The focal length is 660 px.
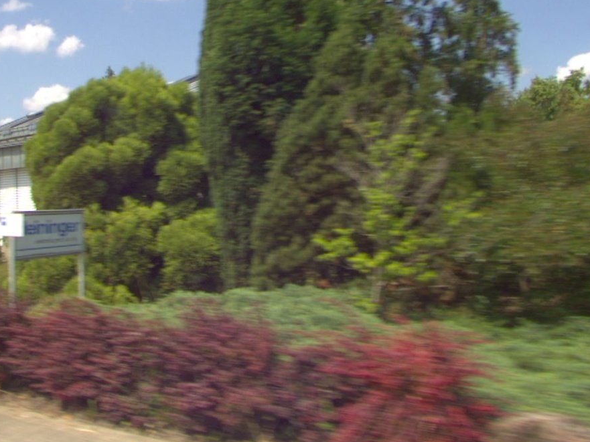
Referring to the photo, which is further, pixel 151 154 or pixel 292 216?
pixel 151 154

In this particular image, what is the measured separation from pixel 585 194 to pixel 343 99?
2396 mm

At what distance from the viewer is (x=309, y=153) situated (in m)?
7.36

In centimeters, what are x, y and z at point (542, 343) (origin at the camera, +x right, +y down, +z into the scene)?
(201, 98, 596)

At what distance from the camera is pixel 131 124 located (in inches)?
383

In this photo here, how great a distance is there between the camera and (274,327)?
5.62m

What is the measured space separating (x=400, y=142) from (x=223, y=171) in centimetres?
260

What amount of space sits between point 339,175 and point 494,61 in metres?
6.24

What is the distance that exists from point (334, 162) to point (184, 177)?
3435mm

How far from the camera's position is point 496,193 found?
674cm

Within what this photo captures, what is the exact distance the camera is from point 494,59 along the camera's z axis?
40.1 feet

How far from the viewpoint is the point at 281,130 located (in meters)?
8.06

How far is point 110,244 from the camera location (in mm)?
8971

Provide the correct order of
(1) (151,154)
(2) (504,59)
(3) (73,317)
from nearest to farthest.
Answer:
(3) (73,317)
(1) (151,154)
(2) (504,59)

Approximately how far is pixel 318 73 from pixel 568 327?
349cm

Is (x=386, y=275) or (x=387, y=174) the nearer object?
(x=386, y=275)

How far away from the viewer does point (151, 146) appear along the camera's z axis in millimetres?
9819

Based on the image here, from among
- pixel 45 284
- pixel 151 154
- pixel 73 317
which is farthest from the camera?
pixel 151 154

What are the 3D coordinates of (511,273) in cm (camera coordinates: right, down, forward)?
(194, 47, 652)

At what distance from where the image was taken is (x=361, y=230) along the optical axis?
7003mm

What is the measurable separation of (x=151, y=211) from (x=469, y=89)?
5.90 m

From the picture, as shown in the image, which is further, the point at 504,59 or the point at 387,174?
the point at 504,59

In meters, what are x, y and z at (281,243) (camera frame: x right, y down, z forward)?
(-0.19, 0.27, 8.51)
